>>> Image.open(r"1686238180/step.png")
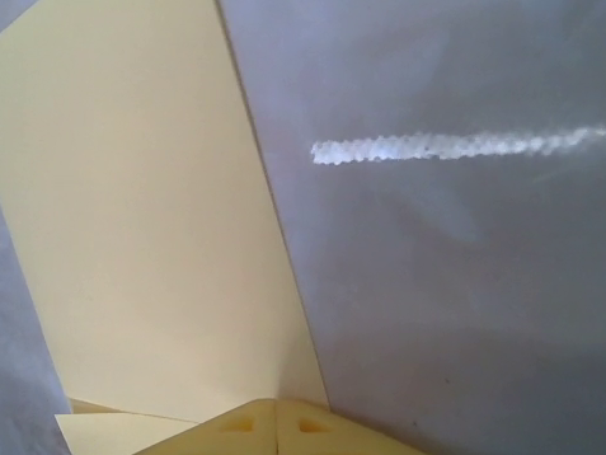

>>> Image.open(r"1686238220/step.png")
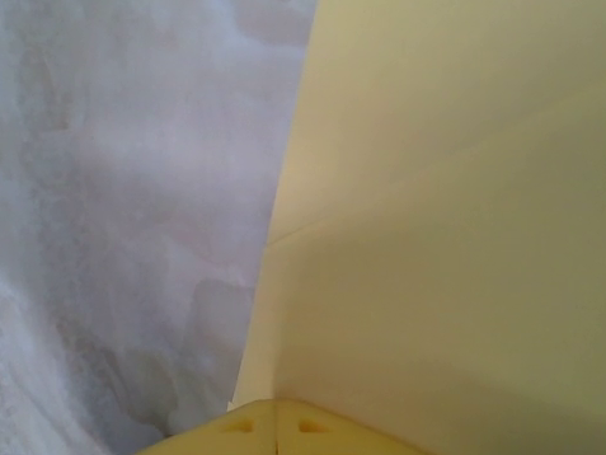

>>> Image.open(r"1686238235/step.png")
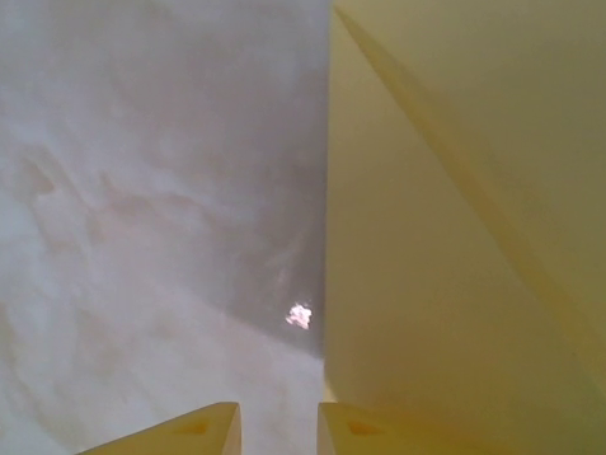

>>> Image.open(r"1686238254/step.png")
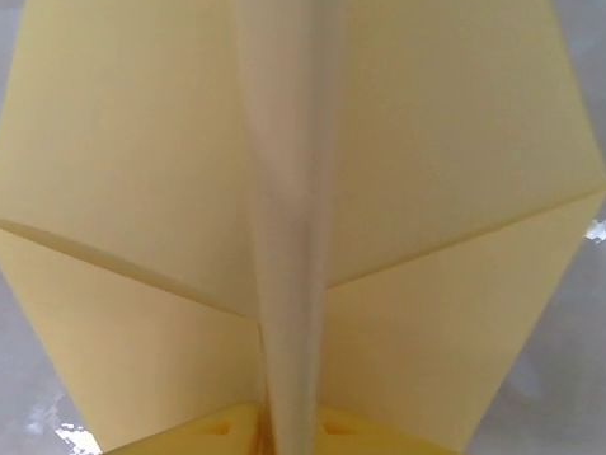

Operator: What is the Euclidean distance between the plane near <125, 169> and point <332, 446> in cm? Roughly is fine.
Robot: My estimate is 6 cm.
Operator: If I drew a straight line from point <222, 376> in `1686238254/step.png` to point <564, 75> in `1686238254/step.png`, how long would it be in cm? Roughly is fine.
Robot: Best guess: 8 cm.
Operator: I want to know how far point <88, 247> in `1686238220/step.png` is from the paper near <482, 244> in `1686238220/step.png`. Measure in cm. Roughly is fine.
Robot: roughly 11 cm
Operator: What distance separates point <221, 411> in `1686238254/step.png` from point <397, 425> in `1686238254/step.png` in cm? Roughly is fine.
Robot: Best guess: 3 cm.
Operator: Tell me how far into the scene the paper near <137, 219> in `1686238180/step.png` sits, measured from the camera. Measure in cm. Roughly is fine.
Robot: Around 11 cm.
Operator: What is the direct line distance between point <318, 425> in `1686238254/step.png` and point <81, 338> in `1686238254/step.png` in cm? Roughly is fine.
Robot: Somewhere around 4 cm.
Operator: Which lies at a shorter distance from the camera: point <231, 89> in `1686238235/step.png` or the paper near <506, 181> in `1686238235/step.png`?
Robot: The closer one is the paper near <506, 181> in `1686238235/step.png`.
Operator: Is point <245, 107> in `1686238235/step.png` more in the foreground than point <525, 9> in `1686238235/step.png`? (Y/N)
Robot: N
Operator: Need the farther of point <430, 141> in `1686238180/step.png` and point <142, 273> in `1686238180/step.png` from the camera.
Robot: Probably point <142, 273> in `1686238180/step.png`.
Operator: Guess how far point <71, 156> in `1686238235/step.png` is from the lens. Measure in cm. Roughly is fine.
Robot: It's 12 cm away.
